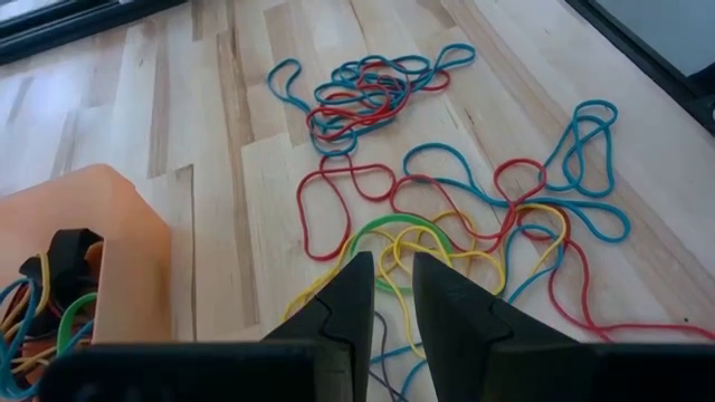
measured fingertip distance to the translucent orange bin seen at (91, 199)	24.2 centimeters
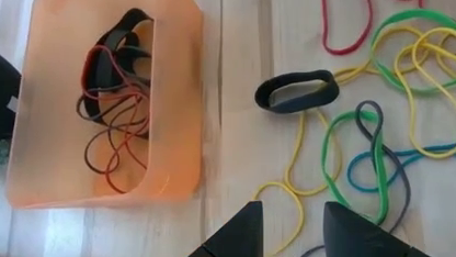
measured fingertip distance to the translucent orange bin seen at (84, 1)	29.1 centimeters
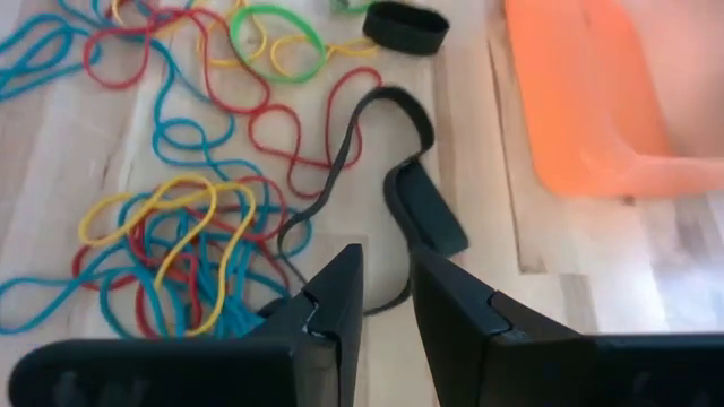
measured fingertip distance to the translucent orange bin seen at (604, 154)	13.0 centimeters
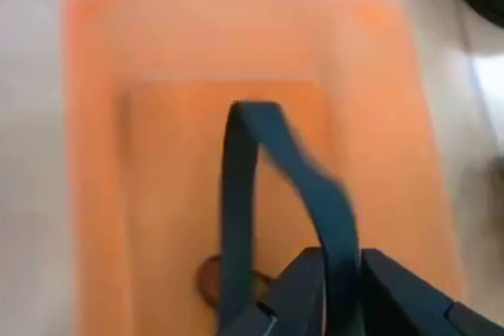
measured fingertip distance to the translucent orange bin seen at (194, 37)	16.1 centimeters
